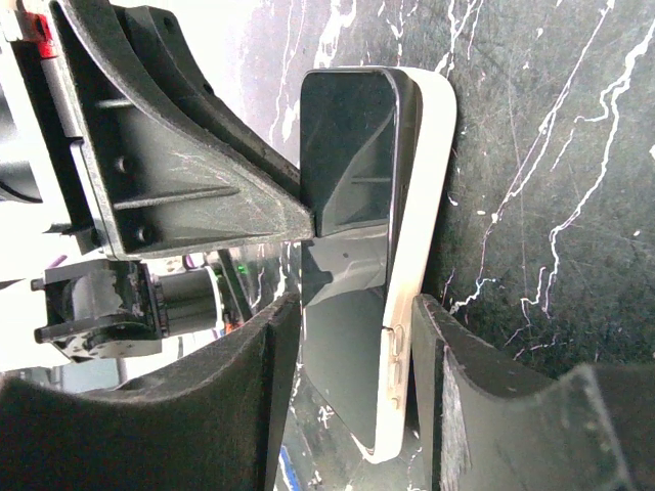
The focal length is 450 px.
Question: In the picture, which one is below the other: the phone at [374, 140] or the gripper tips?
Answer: the gripper tips

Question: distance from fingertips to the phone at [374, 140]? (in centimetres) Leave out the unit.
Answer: 5.3

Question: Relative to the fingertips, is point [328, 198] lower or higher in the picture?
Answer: higher

